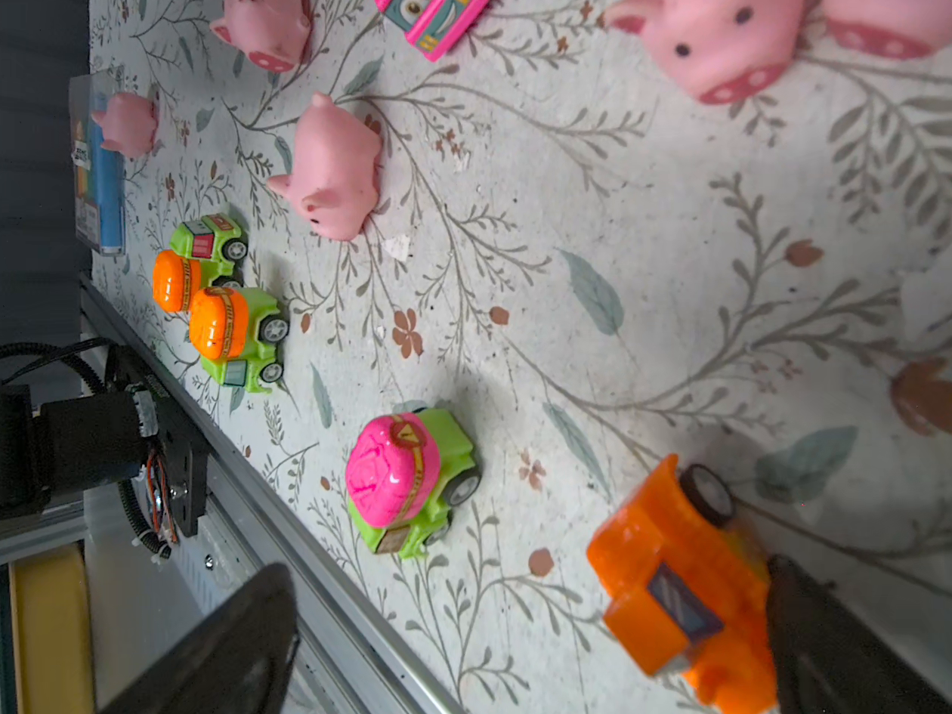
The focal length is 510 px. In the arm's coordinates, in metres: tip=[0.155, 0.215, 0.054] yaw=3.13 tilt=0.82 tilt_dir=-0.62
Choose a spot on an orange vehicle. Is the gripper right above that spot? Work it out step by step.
Orange vehicle: pixel (681, 569)
Spot straight below the gripper: (582, 551)
Gap right in the image ≈ 0.022 m
Gap up in the image ≈ 0.004 m
Image right, in the arm's axes = (cos(yaw), sin(yaw)) = (cos(3.13), sin(3.13)) = (-1.000, 0.012)
Image up, in the arm's axes = (-sin(yaw), cos(yaw)) = (-0.012, -1.000)
Move = gap right · image right + gap up · image up = 0.022 · (-1.000, 0.012) + 0.004 · (-0.012, -1.000) = (-0.022, -0.004) m
Goal = tip + move = (0.155, 0.215) + (-0.022, -0.004) = (0.133, 0.211) m
Length of the move = √((-0.022)² + (-0.004)²) = 0.022 m
Lined up (within 0.02 m)? 0.022 ≥ 0.02, so no
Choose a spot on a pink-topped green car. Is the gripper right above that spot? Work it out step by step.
Pink-topped green car: pixel (414, 474)
Spot straight below the gripper: (582, 551)
Gap right in the image ≈ -0.058 m
Gap up in the image ≈ 0.002 m
Image right, in the arm's axes = (cos(yaw), sin(yaw)) = (cos(3.13), sin(3.13)) = (-1.000, 0.012)
Image up, in the arm's axes = (-sin(yaw), cos(yaw)) = (-0.012, -1.000)
Move = gap right · image right + gap up · image up = -0.058 · (-1.000, 0.012) + 0.002 · (-0.012, -1.000) = (0.058, -0.003) m
Goal = tip + move = (0.155, 0.215) + (0.058, -0.003) = (0.213, 0.212) m
Length of the move = √(0.058² + (-0.003)²) = 0.058 m
Lined up (within 0.02 m)? 0.058 ≥ 0.02, so no
